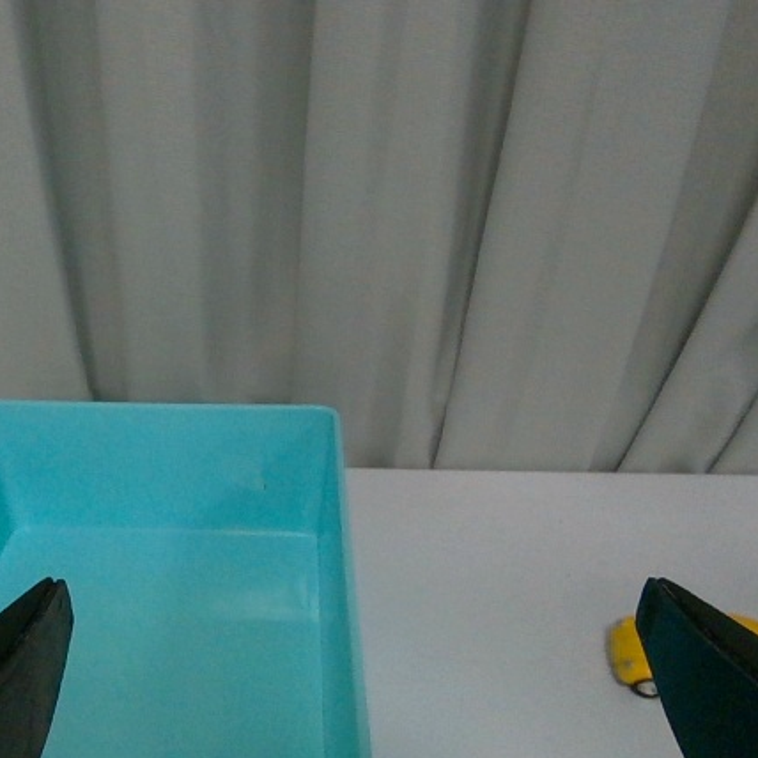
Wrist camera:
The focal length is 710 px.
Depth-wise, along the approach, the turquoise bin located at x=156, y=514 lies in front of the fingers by 12.9in.
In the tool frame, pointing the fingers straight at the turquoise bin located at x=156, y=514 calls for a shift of 3.7in left and 9.0in down.
